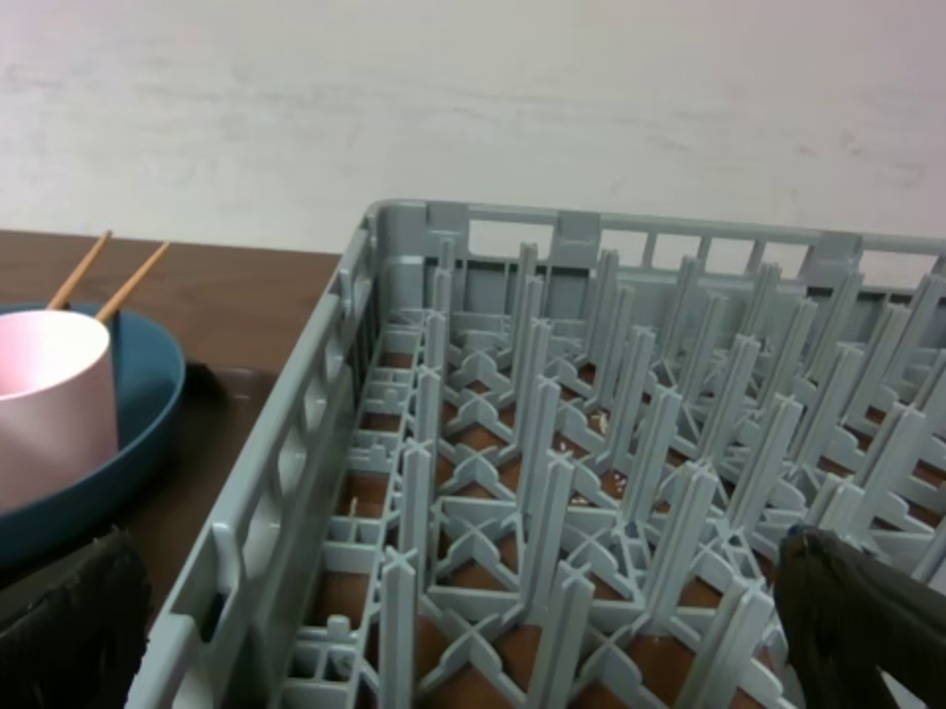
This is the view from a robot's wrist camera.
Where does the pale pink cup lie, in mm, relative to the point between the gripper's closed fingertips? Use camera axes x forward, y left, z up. (208, 209, 23)
